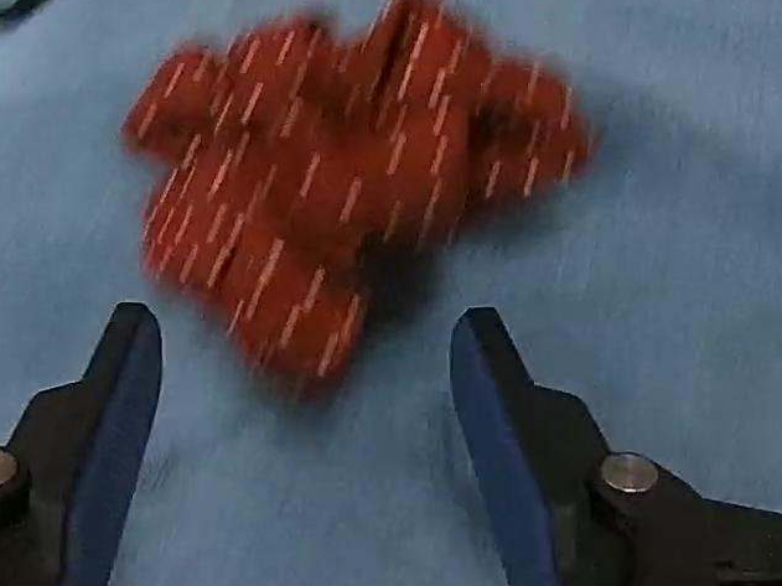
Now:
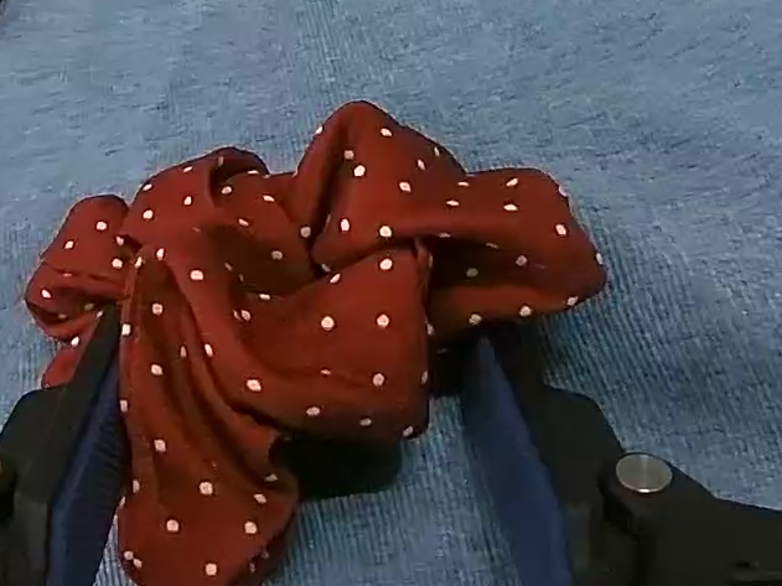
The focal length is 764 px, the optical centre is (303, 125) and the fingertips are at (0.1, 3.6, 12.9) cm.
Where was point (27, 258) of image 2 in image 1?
[117, 129]
